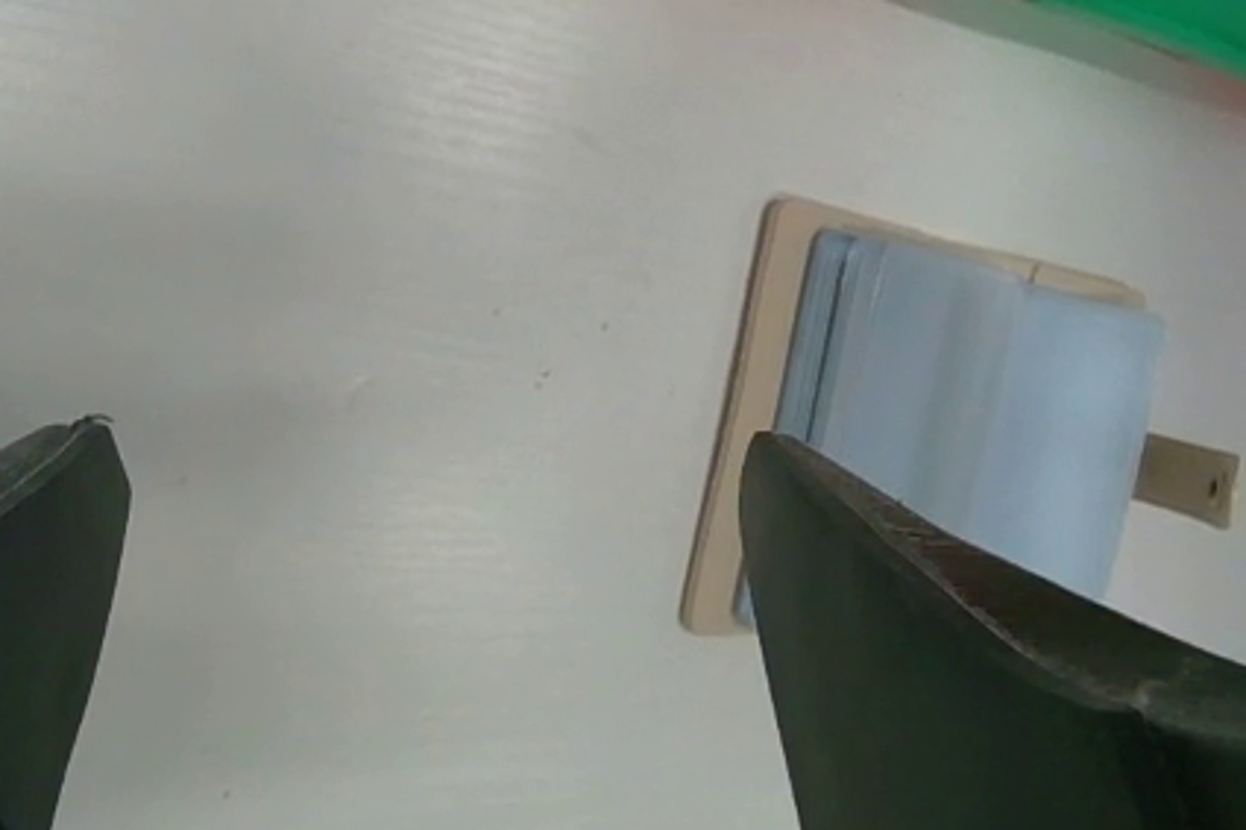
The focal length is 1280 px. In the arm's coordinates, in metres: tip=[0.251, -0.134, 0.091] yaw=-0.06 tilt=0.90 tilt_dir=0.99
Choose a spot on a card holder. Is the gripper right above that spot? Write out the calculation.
Card holder: pixel (960, 406)
Spot straight below the gripper: (176, 350)
Error right in the picture ≈ 0.206 m
Error up in the picture ≈ -0.031 m
Picture right, in the arm's axes = (cos(yaw), sin(yaw)) = (cos(-0.06), sin(-0.06)) = (0.998, -0.060)
Picture up, in the arm's axes = (-sin(yaw), cos(yaw)) = (0.060, 0.998)
Move = error right · picture right + error up · picture up = 0.206 · (0.998, -0.060) + (-0.031) · (0.060, 0.998) = (0.204, -0.043) m
New position = tip + move = (0.251, -0.134) + (0.204, -0.043) = (0.455, -0.177) m
Distance to move = √(0.204² + (-0.043)²) = 0.208 m
Lined up (within 0.02 m)? 0.208 ≥ 0.02, so no
